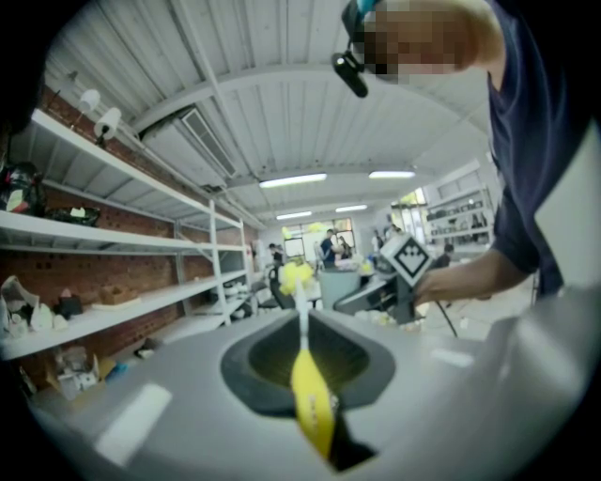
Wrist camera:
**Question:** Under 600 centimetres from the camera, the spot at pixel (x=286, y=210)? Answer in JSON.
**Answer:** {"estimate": true}

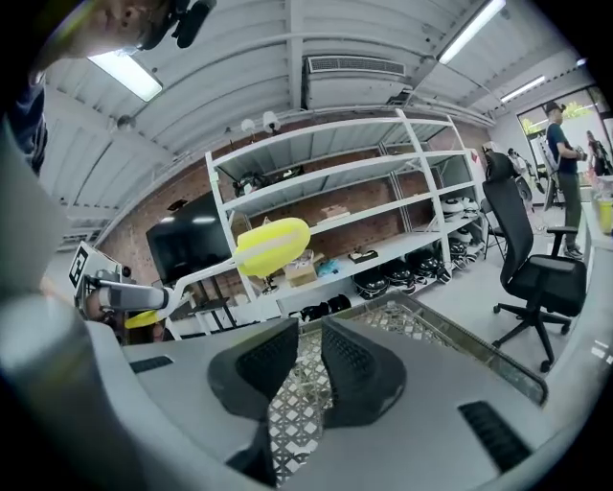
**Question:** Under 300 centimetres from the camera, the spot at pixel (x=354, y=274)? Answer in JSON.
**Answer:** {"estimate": true}

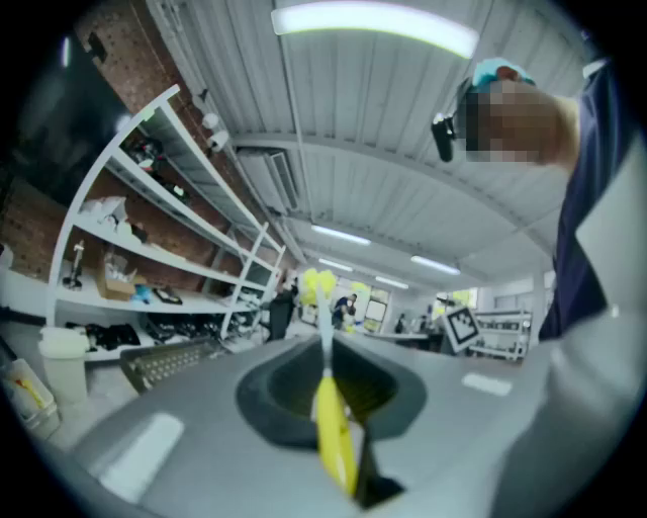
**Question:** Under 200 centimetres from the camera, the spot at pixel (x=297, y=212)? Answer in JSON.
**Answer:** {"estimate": false}

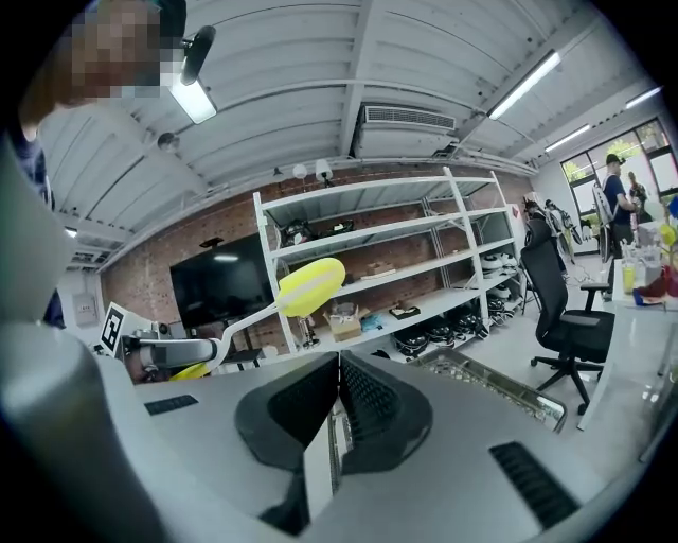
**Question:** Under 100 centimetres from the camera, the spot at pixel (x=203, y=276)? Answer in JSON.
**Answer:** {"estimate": false}

